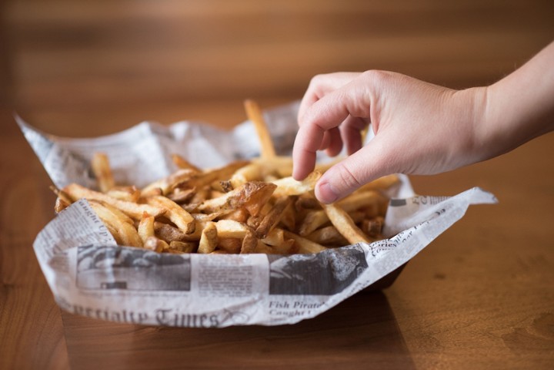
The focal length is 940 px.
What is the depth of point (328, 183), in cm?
56.8
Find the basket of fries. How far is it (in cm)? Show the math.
Pixel: (219, 232)
Endpoints: (46, 228), (492, 201)
Apparent size = √((492 − 46)² + (228 − 201)²) = 447 px
True size ≈ 27.0 cm
Depth = focal length × true size ÷ apparent size = 940 × 27.0 ÷ 447 = 56.8 cm
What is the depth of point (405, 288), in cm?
63.1
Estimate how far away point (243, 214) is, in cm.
58.6
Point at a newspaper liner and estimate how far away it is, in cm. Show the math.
Pixel: (208, 276)
Endpoints: (43, 230), (489, 203)
Apparent size = √((489 − 43)² + (230 − 203)²) = 447 px
True size ≈ 26.0 cm
Depth = focal length × true size ÷ apparent size = 940 × 26.0 ÷ 447 = 54.7 cm
